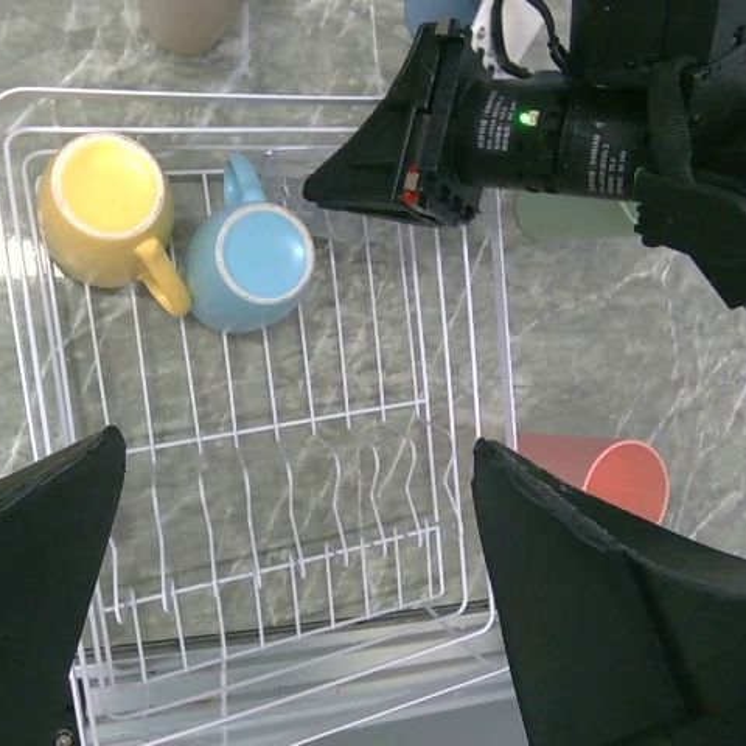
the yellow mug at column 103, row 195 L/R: Left
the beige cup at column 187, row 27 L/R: Left
